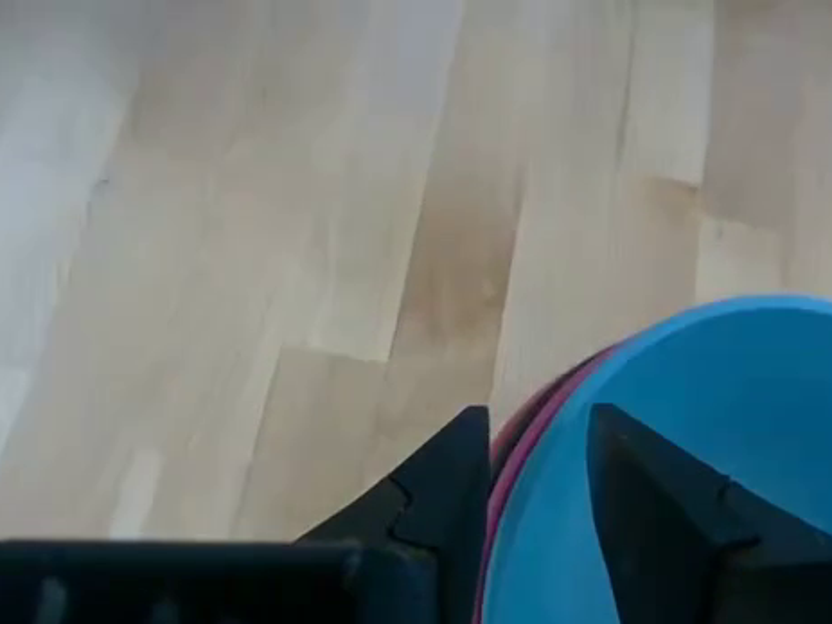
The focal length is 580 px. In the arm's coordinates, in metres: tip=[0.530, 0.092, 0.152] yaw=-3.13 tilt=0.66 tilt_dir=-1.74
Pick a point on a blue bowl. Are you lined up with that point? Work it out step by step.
Blue bowl: pixel (789, 387)
Where the gripper would land if lowered straight down: (466, 474)
Error right in the image ≈ 0.083 m
Error up in the image ≈ 0.019 m
Image right, in the arm's axes = (cos(yaw), sin(yaw)) = (cos(-3.13), sin(-3.13)) = (-1.000, -0.012)
Image up, in the arm's axes = (-sin(yaw), cos(yaw)) = (0.012, -1.000)
Move = error right * image right + error up * image up = 0.083 * (-1.000, -0.012) + 0.019 * (0.012, -1.000) = (-0.083, -0.020) m
Target = tip + move = (0.530, 0.092) + (-0.083, -0.020) = (0.447, 0.072) m
Distance to move = sqrt((-0.083)^2 + (-0.020)^2) = 0.085 m
Lined up (within 0.02 m)? 0.085 >= 0.02, so no
